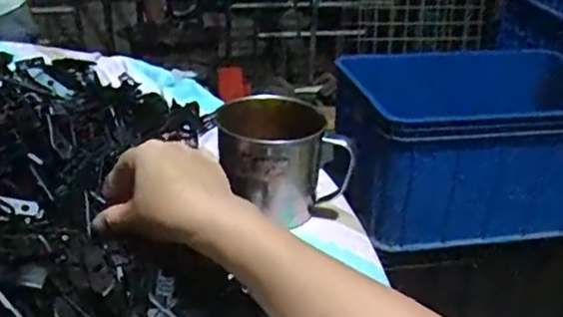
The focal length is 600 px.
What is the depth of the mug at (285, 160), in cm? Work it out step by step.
Opposite edges: (218, 160), (355, 160)
Physical span ≈ 11.6 cm
Apparent span = 355 - 218 = 137 px
Distance from the camera = focal length × physical span / apparent span = 600 × 11.6 / 137 = 50.8 cm
